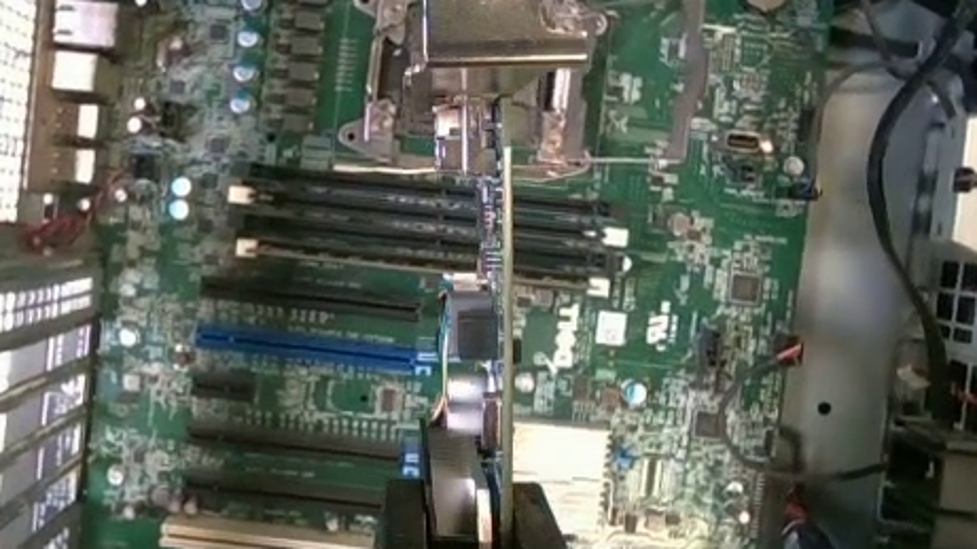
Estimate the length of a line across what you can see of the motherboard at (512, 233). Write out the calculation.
Real span ~ 28.9 cm
Endpoints: (96, 209), (803, 250)
Apparent span = sqrt((803 - 96)**2 + (250 - 209)**2) = 708 px
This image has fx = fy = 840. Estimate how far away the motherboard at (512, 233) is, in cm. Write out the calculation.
Distance = focal length * real span / apparent span = 840 * 28.9 / 708 = 34.3 cm
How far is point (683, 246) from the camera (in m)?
0.338
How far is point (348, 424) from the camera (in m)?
0.345
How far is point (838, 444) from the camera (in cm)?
35.5
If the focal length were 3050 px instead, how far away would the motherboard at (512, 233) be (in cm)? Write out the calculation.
Distance = focal length * real span / apparent span = 3050 * 28.9 / 708 = 124.5 cm
